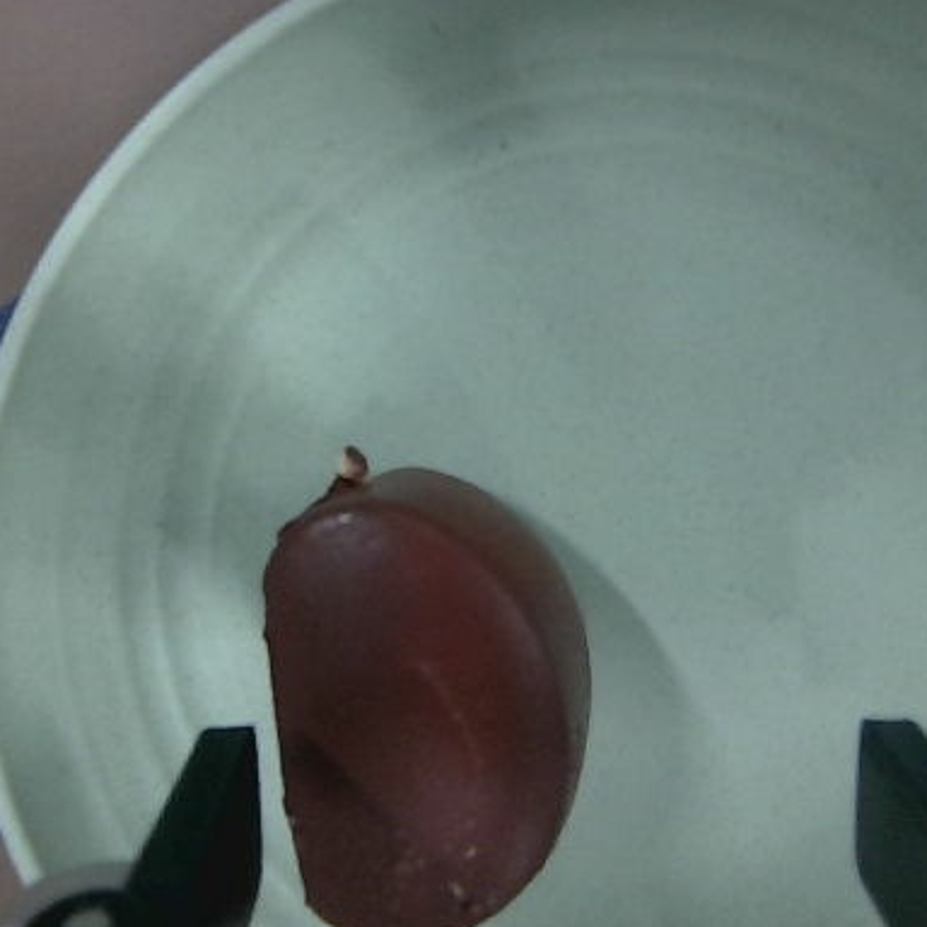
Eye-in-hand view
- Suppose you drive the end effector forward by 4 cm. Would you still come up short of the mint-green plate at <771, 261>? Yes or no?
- no
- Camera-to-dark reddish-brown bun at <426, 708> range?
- 14.4 cm
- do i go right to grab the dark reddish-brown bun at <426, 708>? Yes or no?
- no
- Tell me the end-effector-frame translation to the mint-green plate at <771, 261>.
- right by 3.6 cm, up by 7.1 cm, forward by 2.2 cm
